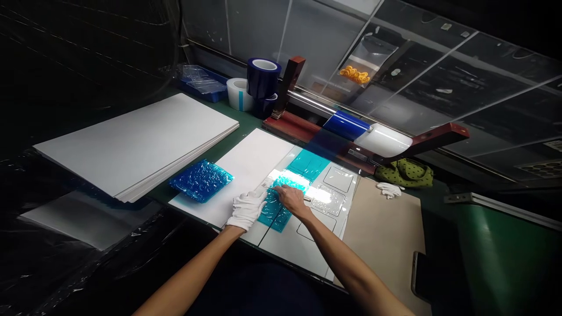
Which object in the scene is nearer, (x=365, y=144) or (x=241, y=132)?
(x=365, y=144)

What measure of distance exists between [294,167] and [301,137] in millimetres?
171

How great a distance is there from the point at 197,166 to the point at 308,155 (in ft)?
1.39

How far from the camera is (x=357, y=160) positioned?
616 mm

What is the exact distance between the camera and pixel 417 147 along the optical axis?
457 millimetres

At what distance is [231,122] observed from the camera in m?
0.58

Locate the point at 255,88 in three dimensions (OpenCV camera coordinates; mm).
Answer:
(-93, -369, 549)

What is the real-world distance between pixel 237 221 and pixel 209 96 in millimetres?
700

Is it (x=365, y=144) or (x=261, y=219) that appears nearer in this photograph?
(x=261, y=219)

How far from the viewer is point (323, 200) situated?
130.5 cm

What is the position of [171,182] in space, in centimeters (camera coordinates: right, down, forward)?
(-32.1, 9.7, 40.7)

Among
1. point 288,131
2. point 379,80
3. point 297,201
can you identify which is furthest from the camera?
point 288,131

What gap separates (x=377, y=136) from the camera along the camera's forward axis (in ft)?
1.52

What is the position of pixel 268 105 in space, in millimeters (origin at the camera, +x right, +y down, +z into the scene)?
(-43, -307, 601)

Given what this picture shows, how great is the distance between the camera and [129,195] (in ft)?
1.28

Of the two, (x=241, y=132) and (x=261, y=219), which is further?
(x=241, y=132)

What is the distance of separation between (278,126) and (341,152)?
314 millimetres

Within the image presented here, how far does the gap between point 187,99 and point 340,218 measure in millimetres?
876

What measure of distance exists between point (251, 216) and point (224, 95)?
747 millimetres

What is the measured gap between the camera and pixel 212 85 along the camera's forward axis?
24.42 inches

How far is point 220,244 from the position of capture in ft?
0.99

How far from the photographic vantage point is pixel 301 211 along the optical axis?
364 millimetres

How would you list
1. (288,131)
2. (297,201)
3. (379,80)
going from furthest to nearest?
(288,131), (379,80), (297,201)
